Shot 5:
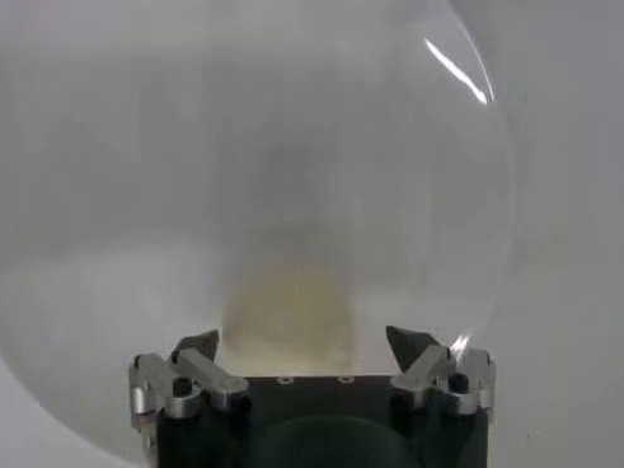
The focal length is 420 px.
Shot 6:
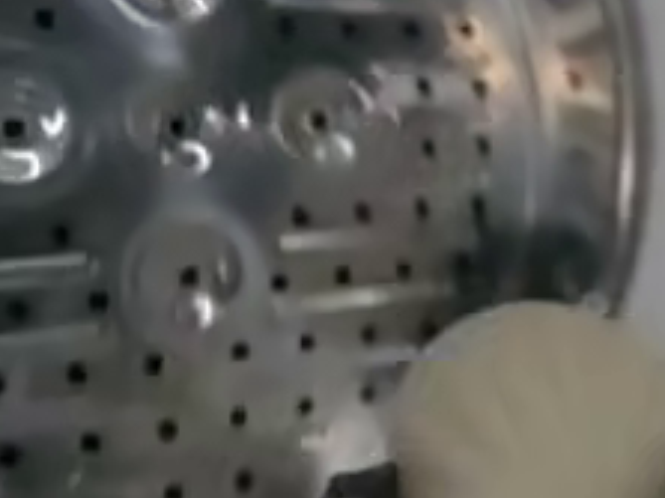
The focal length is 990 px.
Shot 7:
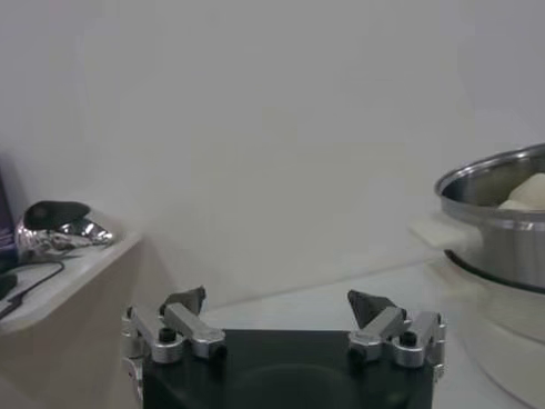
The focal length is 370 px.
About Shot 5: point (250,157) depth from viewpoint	24.5 centimeters.
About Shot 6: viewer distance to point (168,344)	34.6 centimeters.
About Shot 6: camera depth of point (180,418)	34.7 centimeters.
